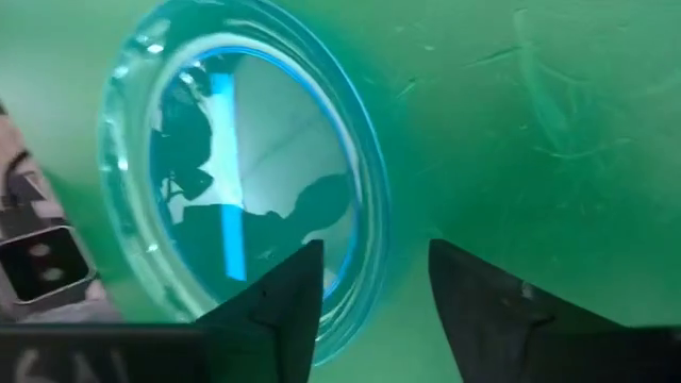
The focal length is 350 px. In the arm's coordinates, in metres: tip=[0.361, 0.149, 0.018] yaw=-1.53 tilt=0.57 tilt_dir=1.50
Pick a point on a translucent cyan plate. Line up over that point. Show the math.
Translucent cyan plate: at (245, 175)
Going straight down, the gripper lands at: (399, 232)
Offset right in the picture: about -0.069 m
Offset up in the picture: about 0.014 m
Picture right, in the arm's axes = (cos(yaw), sin(yaw)) = (cos(-1.53), sin(-1.53)) = (0.041, -0.999)
Picture up, in the arm's axes = (-sin(yaw), cos(yaw)) = (0.999, 0.041)
Move = offset right * picture right + offset up * picture up = -0.069 * (0.041, -0.999) + 0.014 * (0.999, 0.041) = (0.011, 0.070) m
New position = tip + move = (0.361, 0.149) + (0.011, 0.070) = (0.372, 0.219) m
Length of the move = sqrt(0.011^2 + 0.070^2) = 0.071 m
Lined up before moving (within 0.02 m)? 0.071 >= 0.02, so no
